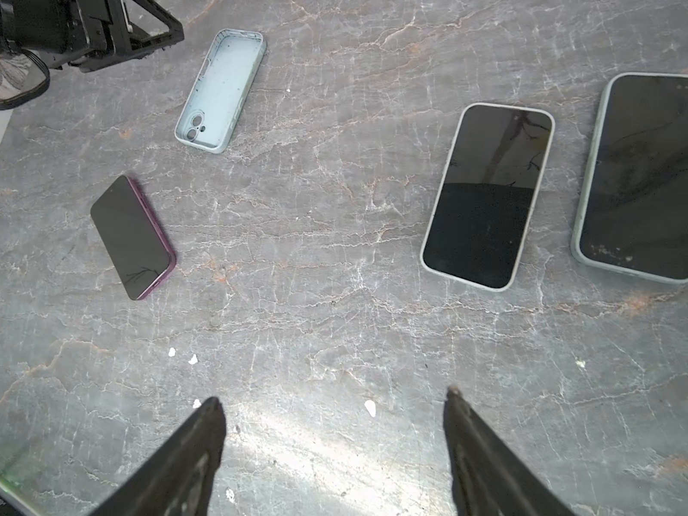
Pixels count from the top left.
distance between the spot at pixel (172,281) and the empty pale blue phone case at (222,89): 22.9cm
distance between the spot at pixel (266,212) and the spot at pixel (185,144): 15.3cm
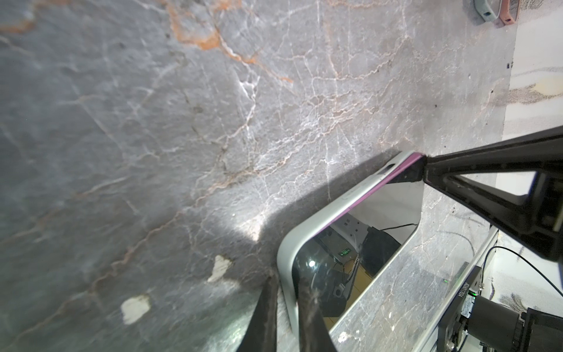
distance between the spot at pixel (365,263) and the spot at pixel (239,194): 9.6cm
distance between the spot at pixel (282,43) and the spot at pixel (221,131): 4.8cm
